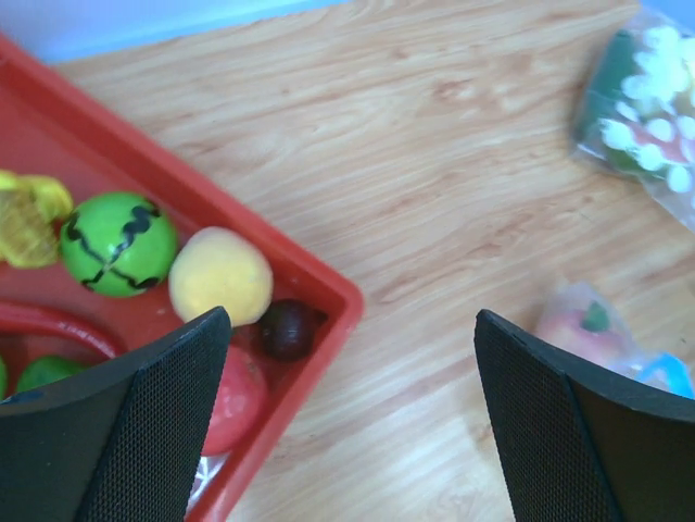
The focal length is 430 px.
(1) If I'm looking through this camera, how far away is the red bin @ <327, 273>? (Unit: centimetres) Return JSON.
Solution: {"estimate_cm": 33.0}
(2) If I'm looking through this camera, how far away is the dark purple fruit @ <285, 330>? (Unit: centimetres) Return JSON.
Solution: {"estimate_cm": 33.7}
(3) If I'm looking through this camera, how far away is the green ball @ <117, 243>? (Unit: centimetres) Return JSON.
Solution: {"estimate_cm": 29.7}
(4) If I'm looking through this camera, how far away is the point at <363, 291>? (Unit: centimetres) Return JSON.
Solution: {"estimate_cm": 41.2}
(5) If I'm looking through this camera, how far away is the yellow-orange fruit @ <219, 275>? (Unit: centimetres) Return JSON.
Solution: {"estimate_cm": 31.2}
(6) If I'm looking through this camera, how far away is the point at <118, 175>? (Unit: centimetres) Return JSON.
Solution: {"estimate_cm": 39.3}
